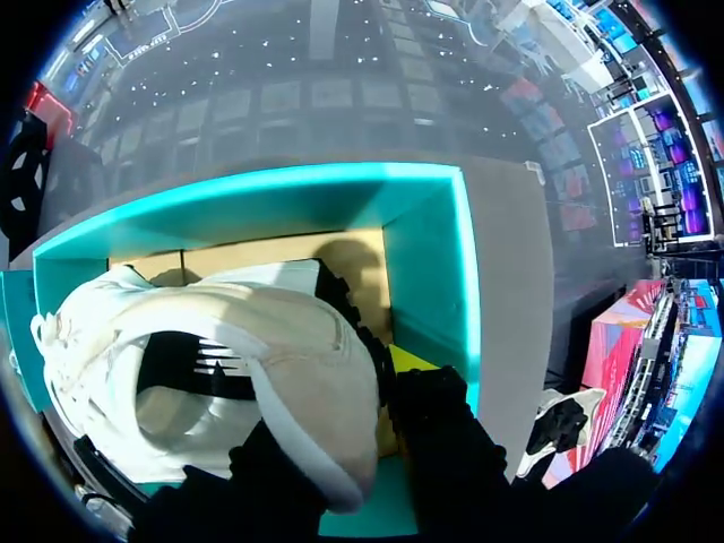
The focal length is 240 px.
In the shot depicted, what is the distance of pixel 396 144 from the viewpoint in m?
0.251

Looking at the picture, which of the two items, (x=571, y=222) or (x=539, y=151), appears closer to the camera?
(x=539, y=151)

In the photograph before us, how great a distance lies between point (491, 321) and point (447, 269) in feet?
0.667

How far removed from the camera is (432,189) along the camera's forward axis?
0.117 m

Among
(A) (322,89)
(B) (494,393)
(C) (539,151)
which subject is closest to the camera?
(A) (322,89)

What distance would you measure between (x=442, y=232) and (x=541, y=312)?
0.979 ft

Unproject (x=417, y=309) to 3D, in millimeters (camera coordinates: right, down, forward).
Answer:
(37, 35, 167)

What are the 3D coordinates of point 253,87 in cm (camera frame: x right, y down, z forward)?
(-14.2, -21.7, 21.8)

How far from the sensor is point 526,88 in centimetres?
31.8

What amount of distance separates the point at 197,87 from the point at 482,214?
423mm

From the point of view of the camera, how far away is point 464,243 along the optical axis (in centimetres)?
10.5

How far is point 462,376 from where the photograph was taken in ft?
0.362

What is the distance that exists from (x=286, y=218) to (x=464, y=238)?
0.354 feet

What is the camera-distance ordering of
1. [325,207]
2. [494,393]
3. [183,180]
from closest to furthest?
[325,207] < [183,180] < [494,393]

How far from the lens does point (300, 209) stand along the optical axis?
0.131 meters

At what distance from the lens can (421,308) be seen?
6.36 inches

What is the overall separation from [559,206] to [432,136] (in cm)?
28.7

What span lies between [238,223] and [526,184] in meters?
0.367

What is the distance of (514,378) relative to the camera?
27.7 cm

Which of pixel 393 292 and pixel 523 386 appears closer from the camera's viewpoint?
pixel 393 292

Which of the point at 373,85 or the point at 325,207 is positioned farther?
the point at 373,85

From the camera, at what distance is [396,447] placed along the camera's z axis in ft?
0.755

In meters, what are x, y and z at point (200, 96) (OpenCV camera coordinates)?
(-0.220, -0.217, 0.203)
